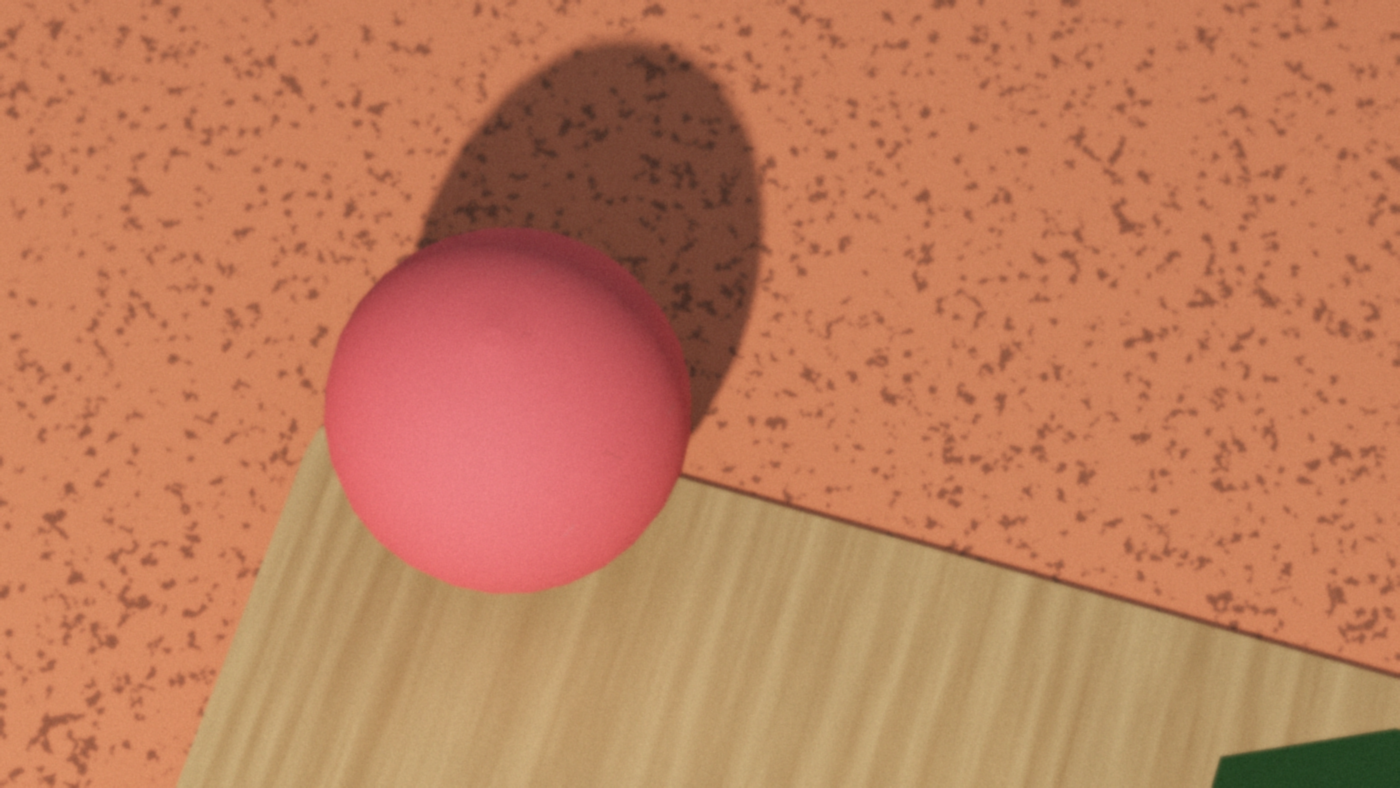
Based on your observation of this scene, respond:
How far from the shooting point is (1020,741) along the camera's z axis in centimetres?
40.9

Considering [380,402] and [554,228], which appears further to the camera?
[554,228]

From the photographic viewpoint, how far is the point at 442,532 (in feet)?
1.25

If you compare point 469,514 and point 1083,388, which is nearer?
point 469,514

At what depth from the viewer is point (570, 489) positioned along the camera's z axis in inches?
14.87

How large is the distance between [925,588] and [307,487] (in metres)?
0.10

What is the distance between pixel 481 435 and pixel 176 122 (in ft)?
0.38

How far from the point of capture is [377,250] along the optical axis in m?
0.45

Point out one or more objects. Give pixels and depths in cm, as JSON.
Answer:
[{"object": "ball", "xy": [507, 410], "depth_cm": 37.3}]

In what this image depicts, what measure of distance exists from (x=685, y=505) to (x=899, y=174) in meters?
0.07

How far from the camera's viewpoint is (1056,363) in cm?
43.5

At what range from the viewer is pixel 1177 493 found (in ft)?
1.40

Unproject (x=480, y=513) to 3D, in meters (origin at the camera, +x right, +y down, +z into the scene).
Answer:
(-0.032, 0.017, 0.377)

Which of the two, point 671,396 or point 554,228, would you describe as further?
point 554,228

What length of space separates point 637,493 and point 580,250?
3.8cm

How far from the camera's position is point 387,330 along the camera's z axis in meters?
0.38

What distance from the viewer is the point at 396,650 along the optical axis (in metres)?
0.42

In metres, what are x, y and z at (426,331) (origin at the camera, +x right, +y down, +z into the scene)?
(-0.040, -0.009, 0.378)
